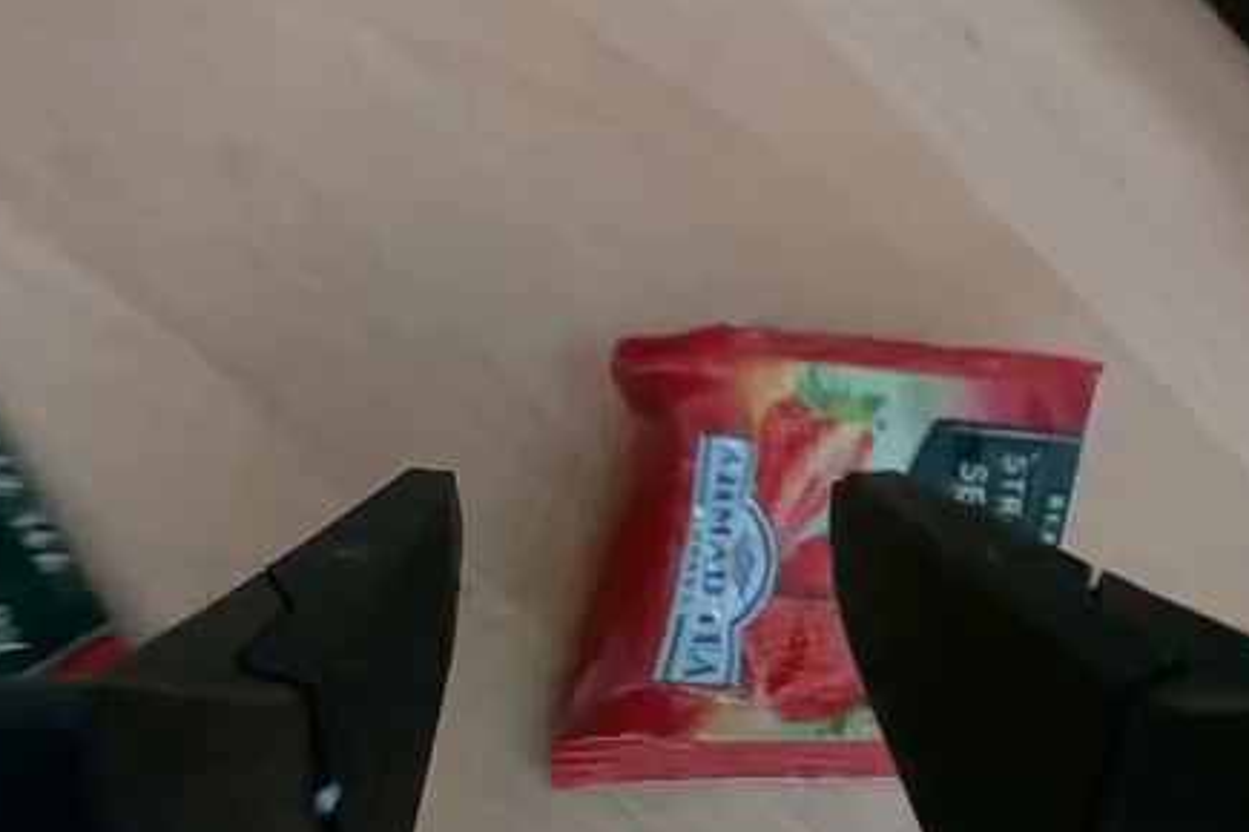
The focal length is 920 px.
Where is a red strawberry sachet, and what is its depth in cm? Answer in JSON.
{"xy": [719, 684], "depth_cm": 14.1}
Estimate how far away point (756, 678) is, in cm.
14.3
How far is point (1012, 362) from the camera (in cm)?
16.1
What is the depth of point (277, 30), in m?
0.137
